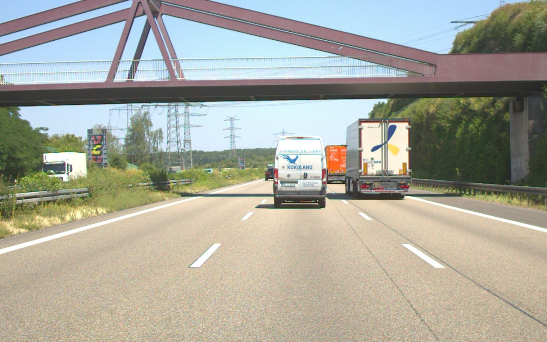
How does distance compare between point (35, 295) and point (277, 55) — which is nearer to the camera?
point (35, 295)

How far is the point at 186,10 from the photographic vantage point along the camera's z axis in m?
73.6

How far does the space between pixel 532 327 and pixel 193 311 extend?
3.57 m

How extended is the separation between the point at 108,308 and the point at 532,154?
58700 millimetres

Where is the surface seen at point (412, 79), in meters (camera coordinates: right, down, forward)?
(7.52, -4.92, 66.57)

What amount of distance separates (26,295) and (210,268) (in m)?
4.48

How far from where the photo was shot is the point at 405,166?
2353 inches

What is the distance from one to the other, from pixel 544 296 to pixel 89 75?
2154 inches

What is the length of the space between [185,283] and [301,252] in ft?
20.0

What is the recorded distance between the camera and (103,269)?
18.5m

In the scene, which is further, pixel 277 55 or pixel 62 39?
pixel 62 39

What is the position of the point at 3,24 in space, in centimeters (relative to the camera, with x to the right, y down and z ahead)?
(-1462, -787, 6718)

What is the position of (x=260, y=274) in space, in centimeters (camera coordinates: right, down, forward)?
(-19, 148, 1774)

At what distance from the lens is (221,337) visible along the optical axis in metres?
11.2

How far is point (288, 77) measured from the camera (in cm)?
6684

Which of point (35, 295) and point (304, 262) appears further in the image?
point (304, 262)

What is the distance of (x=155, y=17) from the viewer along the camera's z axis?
73129mm

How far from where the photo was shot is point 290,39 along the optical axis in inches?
2909

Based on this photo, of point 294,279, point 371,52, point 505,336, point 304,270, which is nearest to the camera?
point 505,336

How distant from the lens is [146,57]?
7376cm

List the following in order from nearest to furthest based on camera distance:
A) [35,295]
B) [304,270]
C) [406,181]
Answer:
[35,295], [304,270], [406,181]

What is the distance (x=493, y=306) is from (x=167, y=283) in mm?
4702

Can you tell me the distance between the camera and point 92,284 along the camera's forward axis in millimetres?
16190
